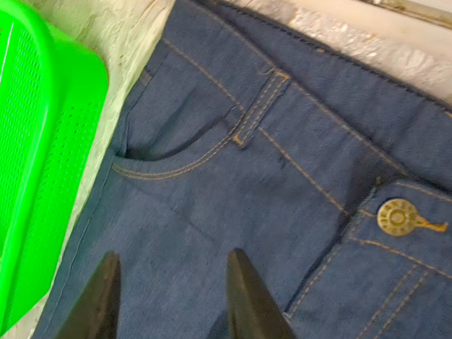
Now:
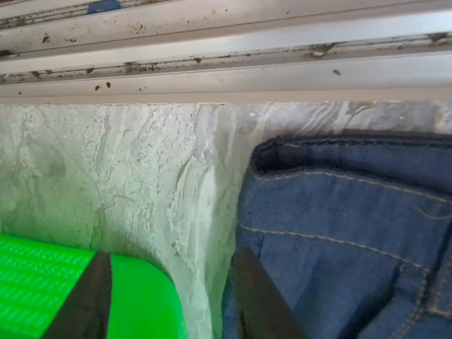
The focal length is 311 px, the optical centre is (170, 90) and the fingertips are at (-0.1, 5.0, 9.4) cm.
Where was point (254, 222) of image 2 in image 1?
[168, 35]
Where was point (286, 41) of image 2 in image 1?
out of view
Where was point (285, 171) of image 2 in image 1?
[199, 9]
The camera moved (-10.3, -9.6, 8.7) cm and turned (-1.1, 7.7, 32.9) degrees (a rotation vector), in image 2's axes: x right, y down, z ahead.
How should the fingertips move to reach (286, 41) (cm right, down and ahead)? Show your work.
Match in image 1: out of view, so can't triangulate
Depth: about 16.7 cm
Right of the camera = (x - centre x) * depth / focal length = (286 - 170) * 16.7 / 311 = 6.2 cm
Down from the camera = (y - centre y) * depth / focal length = (41 - 90) * 16.7 / 311 = -2.6 cm
From the fingertips = (right, down, depth) - fingertips = (6.2, -2.6, 16.7) - (-0.1, 5.0, 9.4) = (6.3, -7.6, 7.3) cm
Between the fingers? no
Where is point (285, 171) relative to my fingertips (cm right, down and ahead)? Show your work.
Match in image 1: (199, 9)
Lens distortion: small
With the camera's turn undone = (199, 9) rotated by (1.1, -7.7, -32.9) degrees = (109, 11)
Shift in x = 109 - 285 = -176 px
Pixels from centre = 109 - 170 = -61 px
Depth = (focal length * move right - pixels from centre * move ahead) / shift = (311 * (-10.3) - (-61) * 8.7) / (-176) = (-3203.3 - (-530.7)) / (-176) = -2672.6 / (-176) = 15.2 cm
Right of the camera: about 5.6 cm
Down from the camera: about 3.7 cm
From the fingertips = (right, down, depth) - fingertips = (5.6, 3.7, 15.2) - (-0.1, 5.0, 9.4) = (5.7, -1.3, 5.8) cm
Between the fingers? no
